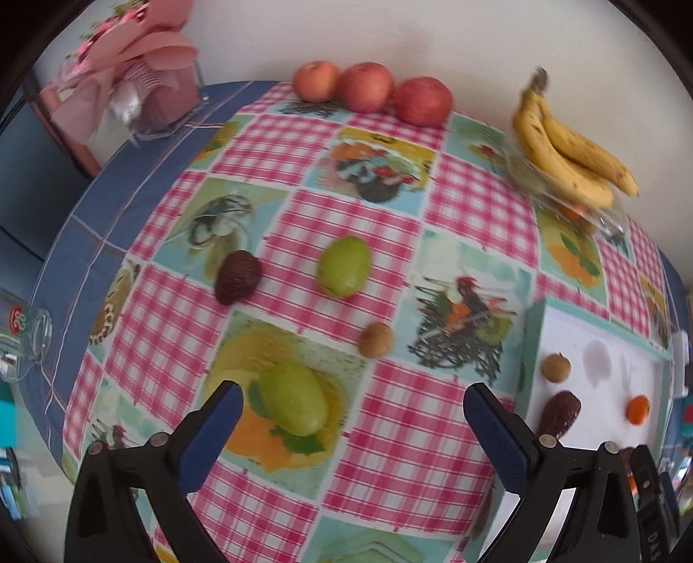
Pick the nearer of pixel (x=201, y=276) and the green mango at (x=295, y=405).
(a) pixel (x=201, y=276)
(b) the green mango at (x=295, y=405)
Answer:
(b) the green mango at (x=295, y=405)
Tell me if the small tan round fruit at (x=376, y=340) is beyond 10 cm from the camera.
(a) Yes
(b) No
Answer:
(a) Yes
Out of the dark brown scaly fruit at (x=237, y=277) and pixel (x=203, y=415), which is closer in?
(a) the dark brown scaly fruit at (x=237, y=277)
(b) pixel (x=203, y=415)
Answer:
(b) pixel (x=203, y=415)
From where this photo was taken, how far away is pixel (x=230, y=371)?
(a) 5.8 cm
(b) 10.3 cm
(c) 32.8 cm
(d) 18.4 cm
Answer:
(d) 18.4 cm
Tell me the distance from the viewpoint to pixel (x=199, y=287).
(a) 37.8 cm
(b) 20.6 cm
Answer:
(b) 20.6 cm
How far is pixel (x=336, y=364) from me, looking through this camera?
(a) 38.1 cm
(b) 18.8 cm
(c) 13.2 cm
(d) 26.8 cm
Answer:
(b) 18.8 cm
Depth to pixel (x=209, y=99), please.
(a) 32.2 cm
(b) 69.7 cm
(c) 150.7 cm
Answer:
(a) 32.2 cm
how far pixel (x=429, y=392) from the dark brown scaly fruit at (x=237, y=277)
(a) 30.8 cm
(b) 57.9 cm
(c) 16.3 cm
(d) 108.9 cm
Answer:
(c) 16.3 cm
